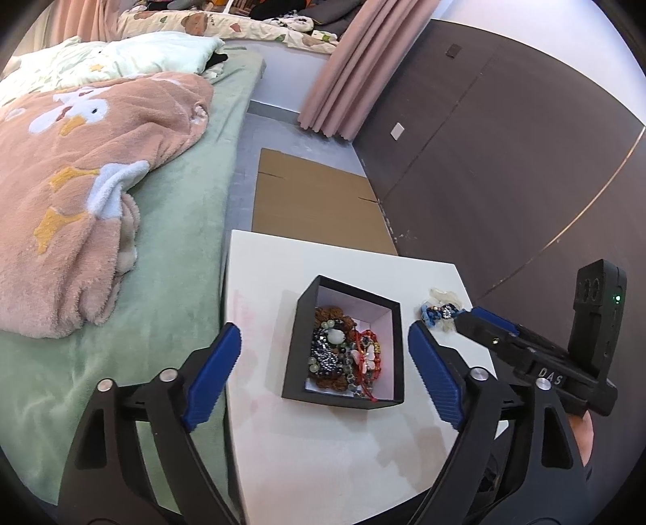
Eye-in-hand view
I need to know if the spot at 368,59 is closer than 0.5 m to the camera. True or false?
false

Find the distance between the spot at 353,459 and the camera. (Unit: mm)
around 196 mm

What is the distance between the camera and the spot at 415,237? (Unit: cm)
around 107.9 cm

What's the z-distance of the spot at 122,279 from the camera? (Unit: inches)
around 7.9 in

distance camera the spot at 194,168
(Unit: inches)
around 13.5 in

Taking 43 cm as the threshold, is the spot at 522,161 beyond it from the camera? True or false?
true

